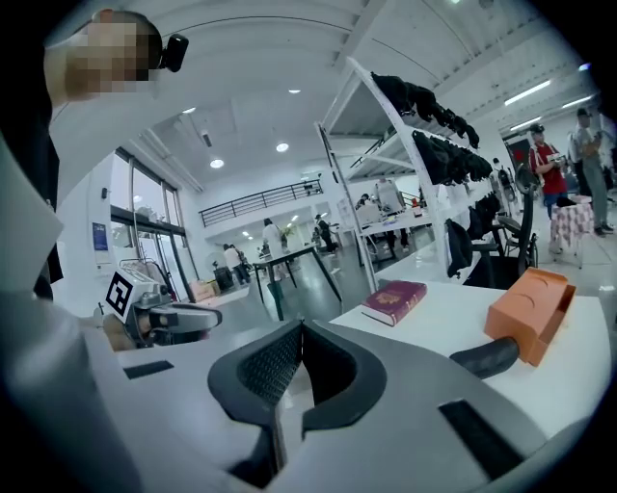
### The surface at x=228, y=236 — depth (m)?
About 5.029 meters

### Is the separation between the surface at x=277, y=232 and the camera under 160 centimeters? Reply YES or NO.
NO

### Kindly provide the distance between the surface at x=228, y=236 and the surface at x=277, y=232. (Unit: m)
About 2.706 meters

